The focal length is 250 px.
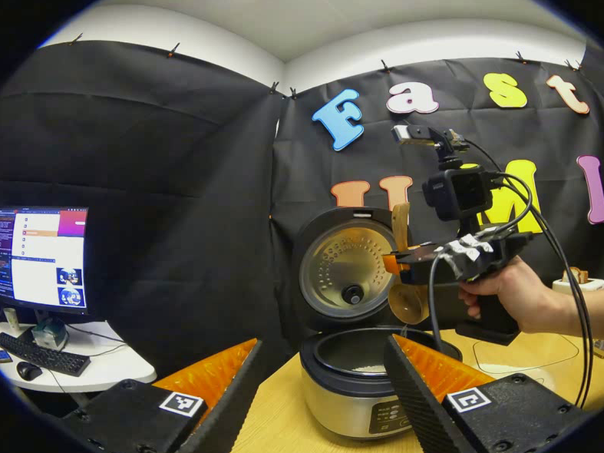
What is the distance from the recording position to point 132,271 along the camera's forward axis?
0.669 m

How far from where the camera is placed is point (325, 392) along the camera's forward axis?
24.1 cm

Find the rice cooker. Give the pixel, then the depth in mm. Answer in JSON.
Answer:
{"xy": [353, 398], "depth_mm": 213}

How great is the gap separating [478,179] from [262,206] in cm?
89.8

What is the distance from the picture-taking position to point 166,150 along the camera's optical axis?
76.3 cm

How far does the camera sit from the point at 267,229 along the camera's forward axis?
3.387 feet

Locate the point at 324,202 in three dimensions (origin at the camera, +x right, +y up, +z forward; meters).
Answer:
(0.089, 0.111, 0.980)

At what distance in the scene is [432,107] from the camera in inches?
30.10

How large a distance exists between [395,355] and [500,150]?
2.913 ft

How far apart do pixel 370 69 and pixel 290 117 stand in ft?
1.689

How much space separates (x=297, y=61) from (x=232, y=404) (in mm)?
2319

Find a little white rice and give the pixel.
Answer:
(367, 368)

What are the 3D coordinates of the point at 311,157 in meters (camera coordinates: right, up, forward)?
(0.037, 0.350, 1.053)

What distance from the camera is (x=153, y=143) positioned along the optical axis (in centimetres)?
72.2

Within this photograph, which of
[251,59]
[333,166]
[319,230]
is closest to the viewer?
[319,230]

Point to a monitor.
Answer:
[33,255]

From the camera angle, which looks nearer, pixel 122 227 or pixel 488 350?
pixel 488 350

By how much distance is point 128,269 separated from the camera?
66.0cm

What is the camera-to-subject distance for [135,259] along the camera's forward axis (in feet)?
2.238

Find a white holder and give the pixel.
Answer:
[579,282]

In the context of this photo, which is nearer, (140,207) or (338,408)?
(338,408)

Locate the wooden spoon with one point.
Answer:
(410,303)
